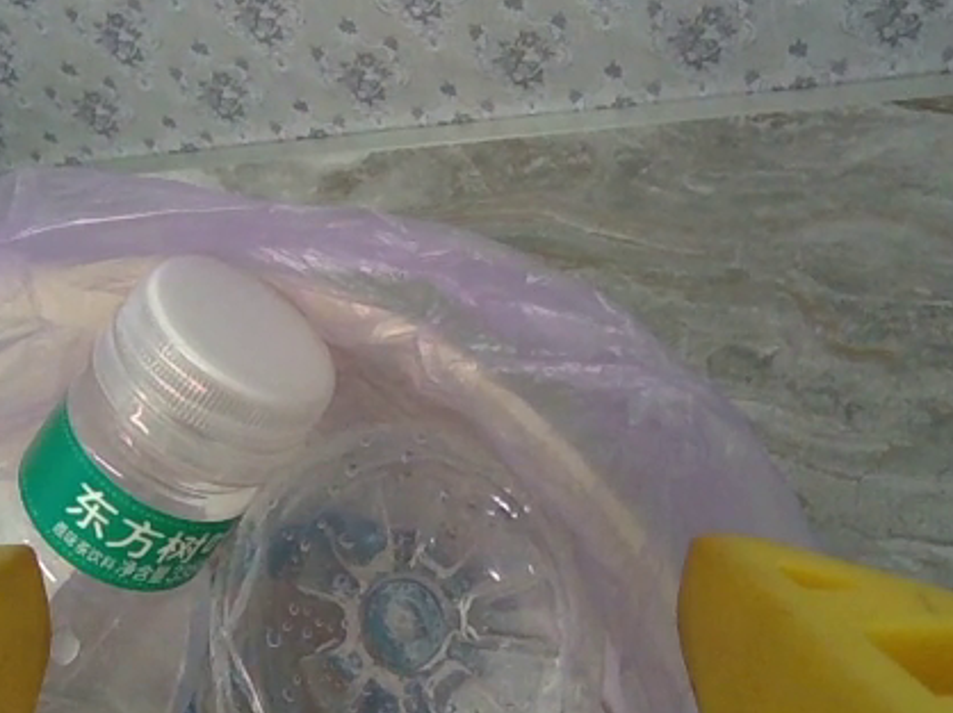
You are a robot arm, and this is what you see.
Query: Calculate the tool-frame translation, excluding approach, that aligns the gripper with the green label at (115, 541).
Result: Move the gripper 4 cm to the left and 4 cm down.
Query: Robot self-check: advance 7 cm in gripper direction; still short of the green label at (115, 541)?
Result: No
